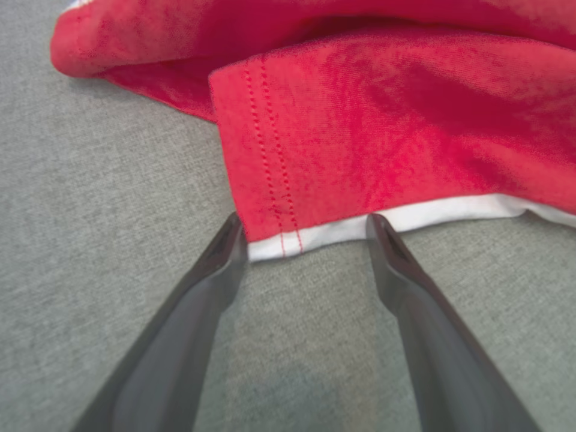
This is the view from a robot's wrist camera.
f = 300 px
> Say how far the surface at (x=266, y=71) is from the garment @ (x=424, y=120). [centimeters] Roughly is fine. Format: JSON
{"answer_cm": 6}
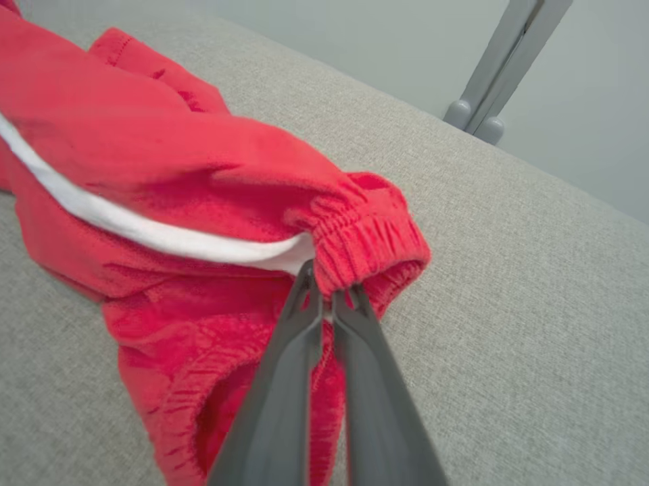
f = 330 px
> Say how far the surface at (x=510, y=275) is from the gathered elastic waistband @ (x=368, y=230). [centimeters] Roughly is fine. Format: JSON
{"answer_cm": 15}
